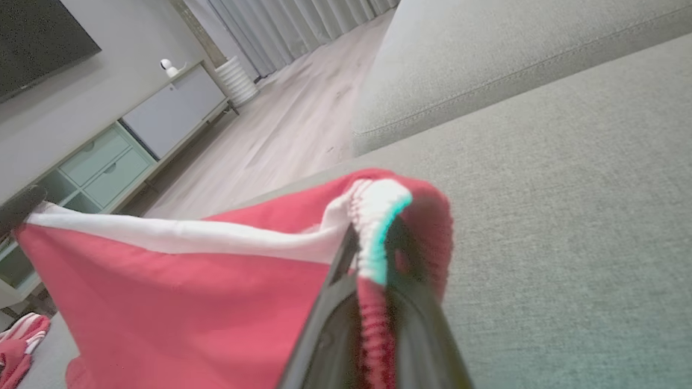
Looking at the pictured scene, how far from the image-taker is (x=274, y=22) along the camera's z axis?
3704 millimetres

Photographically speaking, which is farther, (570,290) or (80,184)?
(80,184)

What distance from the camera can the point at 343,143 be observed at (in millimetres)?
1456

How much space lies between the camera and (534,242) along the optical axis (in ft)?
0.559

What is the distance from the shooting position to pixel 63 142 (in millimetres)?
2257

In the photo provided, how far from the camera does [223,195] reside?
172.4 cm

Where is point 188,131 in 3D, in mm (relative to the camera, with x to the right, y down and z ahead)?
(-1074, -434, 2601)

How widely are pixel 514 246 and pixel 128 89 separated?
10.184ft

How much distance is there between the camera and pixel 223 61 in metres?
3.336

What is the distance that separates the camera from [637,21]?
1.221 ft

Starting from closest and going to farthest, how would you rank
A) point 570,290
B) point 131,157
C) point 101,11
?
point 570,290 → point 131,157 → point 101,11

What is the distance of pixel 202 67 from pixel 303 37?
1.222 m

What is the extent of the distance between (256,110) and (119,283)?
9.152 feet

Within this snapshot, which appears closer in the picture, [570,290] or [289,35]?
[570,290]

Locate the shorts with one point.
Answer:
(193, 304)

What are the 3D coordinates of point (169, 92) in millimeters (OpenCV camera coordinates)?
(-1181, -685, 2549)

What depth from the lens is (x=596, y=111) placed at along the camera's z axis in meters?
0.226

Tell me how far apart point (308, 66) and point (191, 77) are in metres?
0.956
